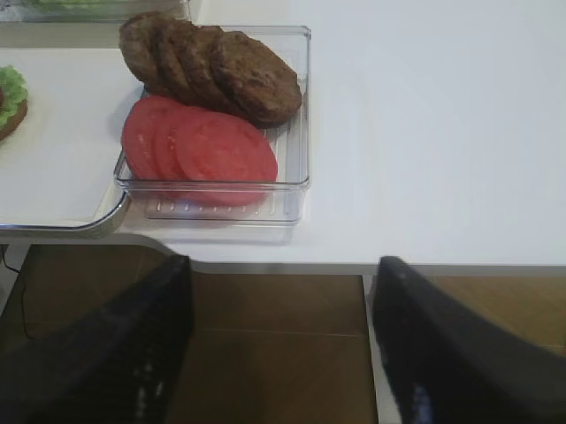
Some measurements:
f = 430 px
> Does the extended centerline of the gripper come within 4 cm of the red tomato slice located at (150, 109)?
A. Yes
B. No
B.
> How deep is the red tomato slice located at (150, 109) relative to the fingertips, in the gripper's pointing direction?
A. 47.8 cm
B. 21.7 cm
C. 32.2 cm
B.
